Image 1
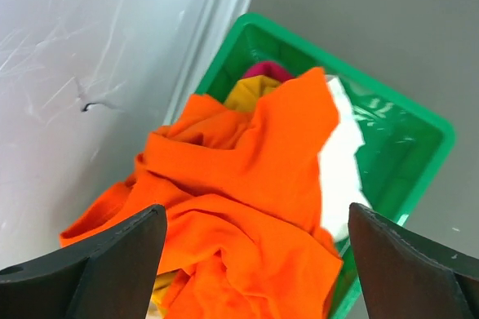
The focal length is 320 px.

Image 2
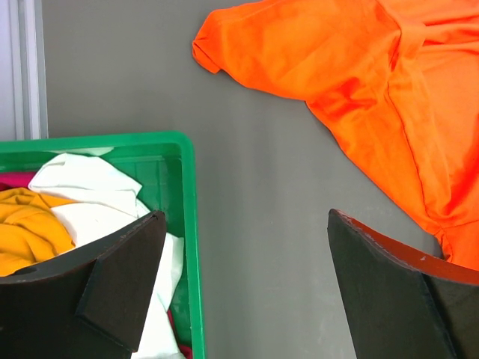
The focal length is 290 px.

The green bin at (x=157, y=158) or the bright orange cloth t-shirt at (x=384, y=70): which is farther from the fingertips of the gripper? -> The bright orange cloth t-shirt.
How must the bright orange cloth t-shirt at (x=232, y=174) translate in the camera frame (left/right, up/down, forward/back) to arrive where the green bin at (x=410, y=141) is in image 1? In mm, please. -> 189 millimetres to the right, then 36 millimetres up, then 107 millimetres forward.
